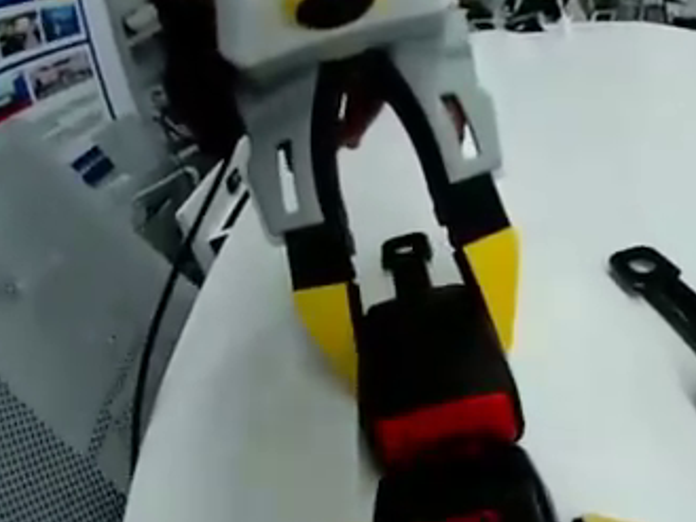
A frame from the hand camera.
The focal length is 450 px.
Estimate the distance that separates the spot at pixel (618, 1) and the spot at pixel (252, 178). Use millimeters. 6028 mm.
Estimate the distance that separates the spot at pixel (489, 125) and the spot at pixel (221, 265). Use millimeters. 227 mm.
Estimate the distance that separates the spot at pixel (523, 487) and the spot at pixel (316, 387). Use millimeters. 105 mm.
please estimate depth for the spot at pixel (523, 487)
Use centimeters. 10.1 cm.
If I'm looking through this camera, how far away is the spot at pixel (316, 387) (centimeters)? 18.7 cm.
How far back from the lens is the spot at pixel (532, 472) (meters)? 0.106 m.
